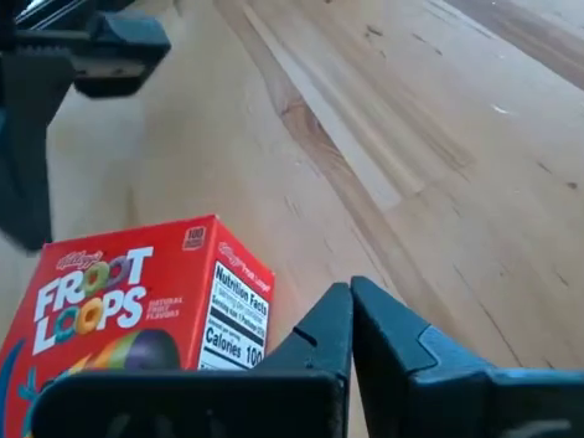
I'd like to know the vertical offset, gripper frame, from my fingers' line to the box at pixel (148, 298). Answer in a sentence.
Offset is 0.004 m down.
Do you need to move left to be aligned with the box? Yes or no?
Yes.
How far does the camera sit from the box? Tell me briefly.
Roughly 0.115 m from the viewpoint.
